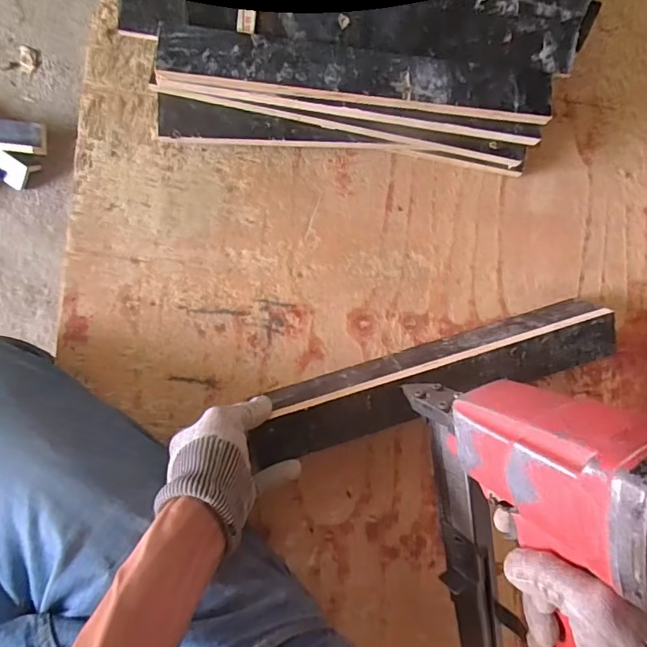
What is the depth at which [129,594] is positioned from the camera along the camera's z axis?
303 mm

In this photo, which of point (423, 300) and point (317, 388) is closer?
point (317, 388)

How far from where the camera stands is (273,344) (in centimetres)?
50.8

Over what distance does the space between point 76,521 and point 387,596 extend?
316 mm

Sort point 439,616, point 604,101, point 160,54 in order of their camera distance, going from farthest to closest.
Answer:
1. point 604,101
2. point 439,616
3. point 160,54

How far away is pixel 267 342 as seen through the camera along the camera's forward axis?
1.664 ft

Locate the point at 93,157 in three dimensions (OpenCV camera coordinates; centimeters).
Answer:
(-23.4, -16.9, 50.2)

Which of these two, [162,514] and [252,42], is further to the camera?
[252,42]

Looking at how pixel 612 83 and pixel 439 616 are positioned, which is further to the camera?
pixel 612 83

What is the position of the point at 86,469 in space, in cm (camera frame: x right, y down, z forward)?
(-19.2, 11.8, 39.7)

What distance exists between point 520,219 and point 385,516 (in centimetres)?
35.4

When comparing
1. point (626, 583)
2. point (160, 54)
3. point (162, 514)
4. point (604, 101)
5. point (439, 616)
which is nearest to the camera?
point (626, 583)

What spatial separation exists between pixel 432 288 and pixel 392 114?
180 mm

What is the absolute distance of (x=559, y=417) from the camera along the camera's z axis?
0.280 meters

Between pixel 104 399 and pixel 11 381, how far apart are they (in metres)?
0.084

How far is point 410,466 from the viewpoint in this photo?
0.523 m

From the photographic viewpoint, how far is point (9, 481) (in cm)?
40.0

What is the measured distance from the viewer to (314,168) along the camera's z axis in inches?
20.55

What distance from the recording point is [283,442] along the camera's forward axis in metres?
0.447

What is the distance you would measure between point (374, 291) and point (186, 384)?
0.713ft

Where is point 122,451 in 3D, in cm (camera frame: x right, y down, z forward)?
(-16.5, 10.5, 40.2)

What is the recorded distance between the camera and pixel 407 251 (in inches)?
20.83

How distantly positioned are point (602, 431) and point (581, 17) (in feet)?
1.451
